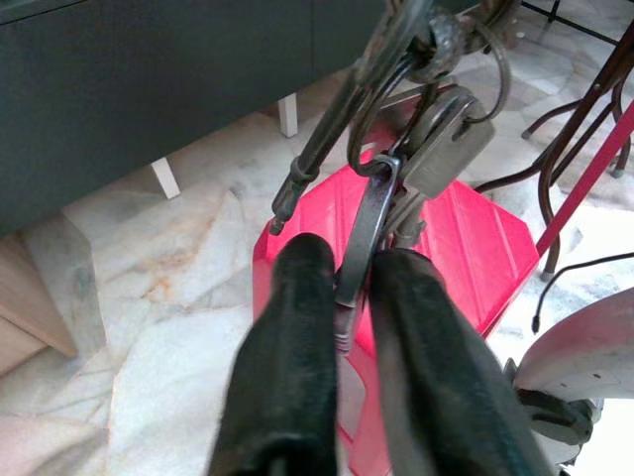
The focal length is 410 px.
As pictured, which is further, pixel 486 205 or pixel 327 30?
pixel 327 30

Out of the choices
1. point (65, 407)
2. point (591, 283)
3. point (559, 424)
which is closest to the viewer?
point (559, 424)

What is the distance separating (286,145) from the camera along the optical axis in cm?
118.2

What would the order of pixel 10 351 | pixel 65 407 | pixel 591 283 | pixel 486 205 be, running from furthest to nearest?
pixel 591 283, pixel 65 407, pixel 10 351, pixel 486 205

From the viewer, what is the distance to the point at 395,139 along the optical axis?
0.097 m

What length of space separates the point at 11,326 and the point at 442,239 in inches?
26.78

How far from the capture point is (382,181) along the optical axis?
0.322ft

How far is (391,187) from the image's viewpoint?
0.097 m

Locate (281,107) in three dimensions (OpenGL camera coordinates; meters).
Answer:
(-0.106, 0.362, -1.104)

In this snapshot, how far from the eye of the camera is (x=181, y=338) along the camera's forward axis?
85.4 centimetres

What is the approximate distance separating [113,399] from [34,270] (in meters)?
0.386

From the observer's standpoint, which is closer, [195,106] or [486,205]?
[486,205]

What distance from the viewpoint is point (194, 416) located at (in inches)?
30.03

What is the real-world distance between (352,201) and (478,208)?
154 mm

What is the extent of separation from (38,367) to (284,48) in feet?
2.739

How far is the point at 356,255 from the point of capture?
0.094 m

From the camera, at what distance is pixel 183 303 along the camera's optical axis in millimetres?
899

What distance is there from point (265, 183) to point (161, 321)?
0.446 m

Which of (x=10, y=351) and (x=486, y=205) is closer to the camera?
(x=486, y=205)

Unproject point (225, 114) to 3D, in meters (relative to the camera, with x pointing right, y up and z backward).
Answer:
(-0.209, 0.275, -0.882)

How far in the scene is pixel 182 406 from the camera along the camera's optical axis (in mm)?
774

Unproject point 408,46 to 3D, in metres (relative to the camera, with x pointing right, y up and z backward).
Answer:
(0.017, 0.038, -0.078)

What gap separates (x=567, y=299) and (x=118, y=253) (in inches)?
41.67
